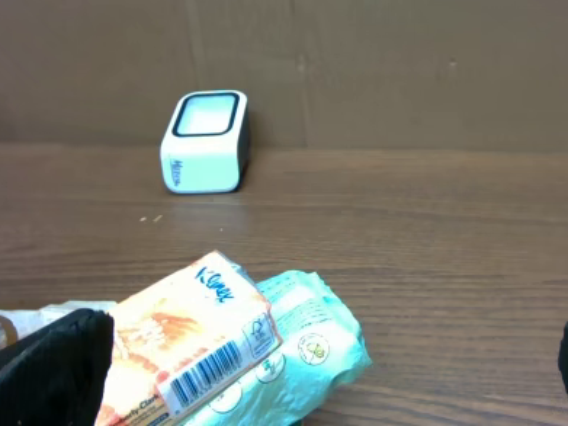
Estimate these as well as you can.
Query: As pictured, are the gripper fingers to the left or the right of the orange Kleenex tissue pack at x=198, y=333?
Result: right
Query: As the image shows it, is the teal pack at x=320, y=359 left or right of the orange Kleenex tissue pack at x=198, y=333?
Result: right
